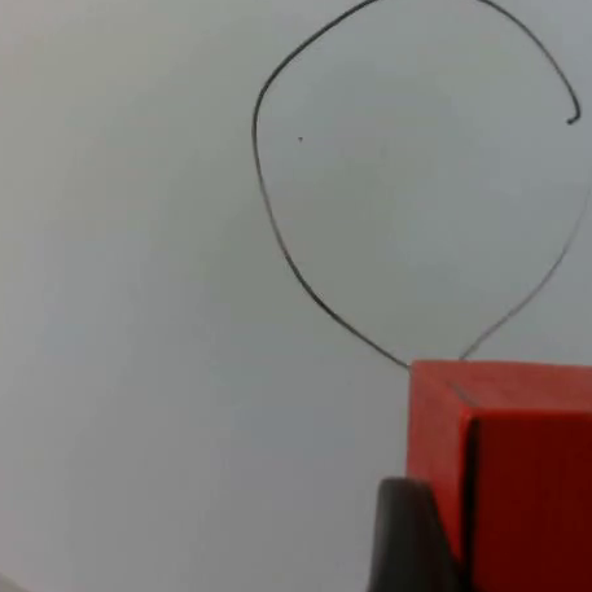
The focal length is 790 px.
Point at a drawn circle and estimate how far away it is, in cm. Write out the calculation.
Pixel: (416, 174)
Opposite edges: (310, 37), (536, 292)
Span in the image = sqrt((536 - 310)**2 + (292 - 37)**2) = 341 px
Real span ~ 11.1 cm
Depth = focal length * real span / span in the image = 790 * 11.1 / 341 = 25.7 cm
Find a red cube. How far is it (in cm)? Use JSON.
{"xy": [565, 490], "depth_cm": 9.7}
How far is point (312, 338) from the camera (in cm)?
25.1
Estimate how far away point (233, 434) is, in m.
0.25
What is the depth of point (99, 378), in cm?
25.2
